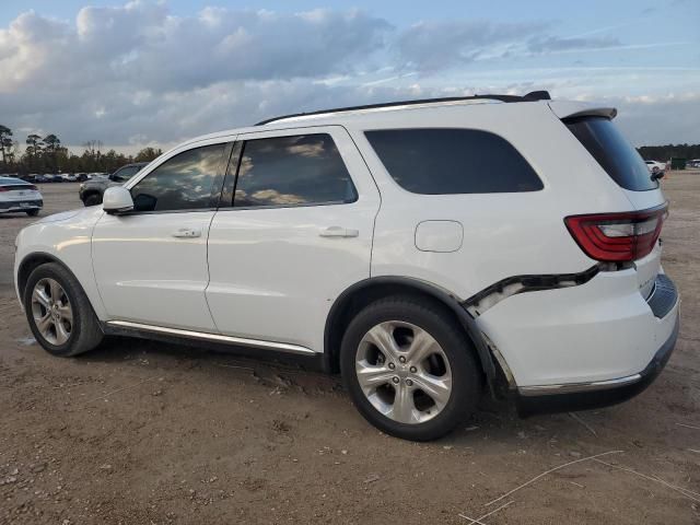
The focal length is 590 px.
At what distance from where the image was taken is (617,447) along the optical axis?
3.16 m

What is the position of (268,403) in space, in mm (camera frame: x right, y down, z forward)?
(-527, 909, 3787)

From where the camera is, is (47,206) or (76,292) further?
(47,206)

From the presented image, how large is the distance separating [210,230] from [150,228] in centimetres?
57

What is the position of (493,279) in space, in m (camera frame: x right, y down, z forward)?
(0.70, 0.08, 2.84)

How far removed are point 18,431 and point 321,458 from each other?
181 cm

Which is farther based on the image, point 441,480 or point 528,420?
point 528,420

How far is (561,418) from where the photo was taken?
3539 mm

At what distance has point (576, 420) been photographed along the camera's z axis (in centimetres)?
351

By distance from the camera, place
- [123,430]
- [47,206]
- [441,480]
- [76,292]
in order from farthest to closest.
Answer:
[47,206] → [76,292] → [123,430] → [441,480]

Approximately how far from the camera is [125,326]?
4305 mm

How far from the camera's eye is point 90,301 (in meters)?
4.45

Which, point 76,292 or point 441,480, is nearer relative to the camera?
point 441,480

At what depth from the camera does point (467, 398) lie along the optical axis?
2967mm

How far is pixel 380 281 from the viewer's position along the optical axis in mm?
3096

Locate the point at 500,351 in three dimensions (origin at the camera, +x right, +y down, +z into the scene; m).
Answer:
(0.74, 0.44, 2.87)

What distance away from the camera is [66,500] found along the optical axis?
2717mm

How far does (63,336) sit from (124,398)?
107 cm

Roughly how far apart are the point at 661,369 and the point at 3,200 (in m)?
18.9

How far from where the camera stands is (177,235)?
3848mm

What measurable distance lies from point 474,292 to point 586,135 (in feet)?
3.16

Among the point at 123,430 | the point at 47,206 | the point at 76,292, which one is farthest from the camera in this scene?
the point at 47,206

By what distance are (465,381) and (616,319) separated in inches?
30.2
